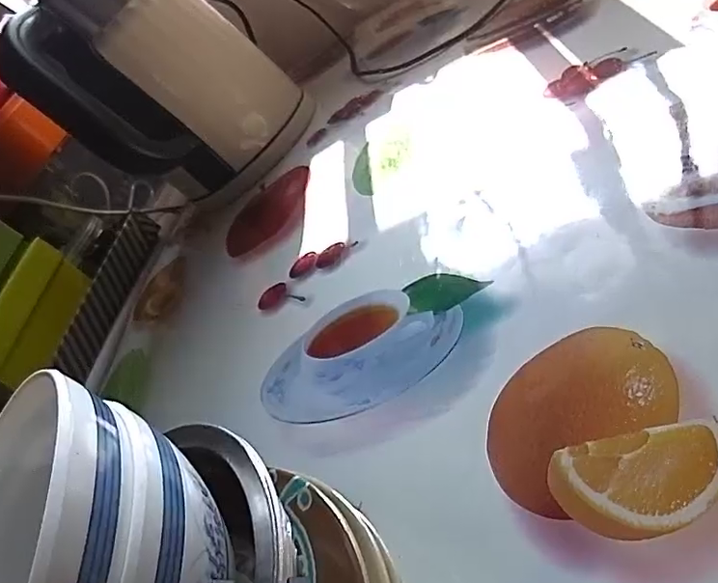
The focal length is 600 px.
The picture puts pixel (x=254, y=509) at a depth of 133 millimeters.
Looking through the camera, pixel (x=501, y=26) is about 377 millimeters away.
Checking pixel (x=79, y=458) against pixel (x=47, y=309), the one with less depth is pixel (x=79, y=458).
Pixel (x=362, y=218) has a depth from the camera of 327 millimeters.
